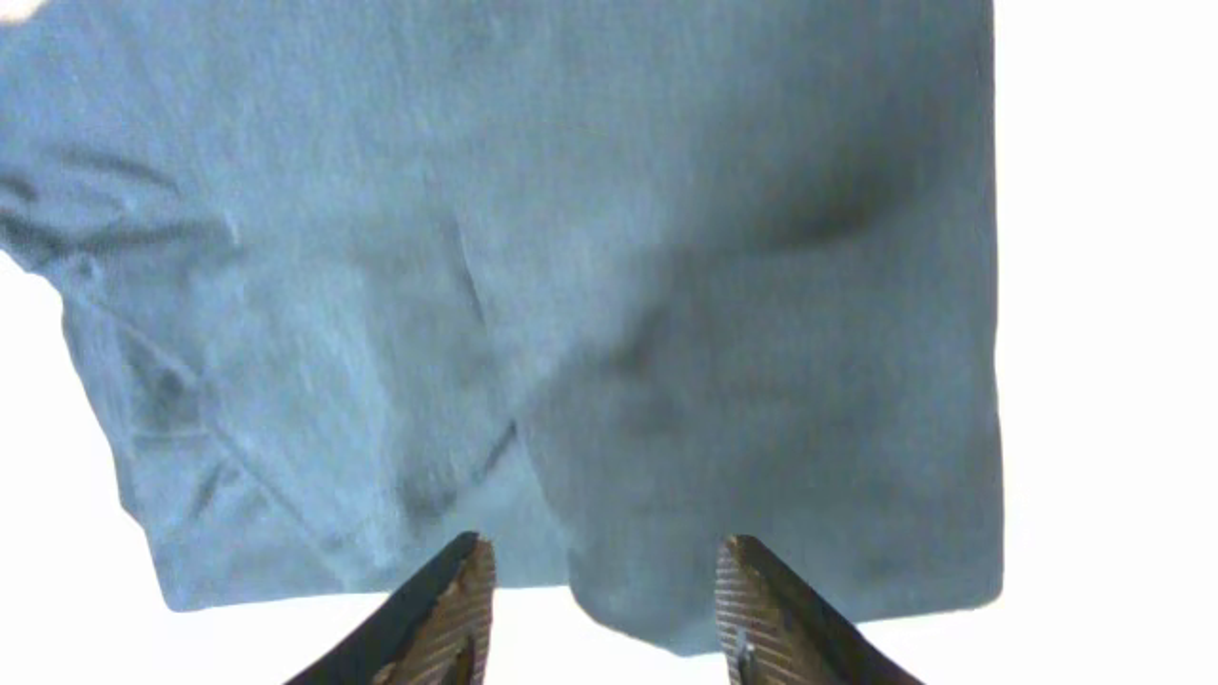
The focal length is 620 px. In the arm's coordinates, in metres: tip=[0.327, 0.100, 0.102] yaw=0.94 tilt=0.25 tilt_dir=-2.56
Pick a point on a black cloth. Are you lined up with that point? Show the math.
Black cloth: pixel (522, 269)
Spot straight below the gripper: (686, 335)
Error right in the image ≈ -0.054 m
Error up in the image ≈ 0.018 m
Image right, in the arm's axes = (cos(yaw), sin(yaw)) = (cos(0.94), sin(0.94)) = (0.590, 0.808)
Image up, in the arm's axes = (-sin(yaw), cos(yaw)) = (-0.808, 0.590)
Move = error right × image right + error up × image up = -0.054 × (0.590, 0.808) + 0.018 × (-0.808, 0.590) = (-0.046, -0.033) m
Target = tip + move = (0.327, 0.100) + (-0.046, -0.033) = (0.281, 0.067) m
Distance to move = √((-0.046)² + (-0.033)²) = 0.057 m
Lined up (within 0.02 m)? 0.057 ≥ 0.02, so no
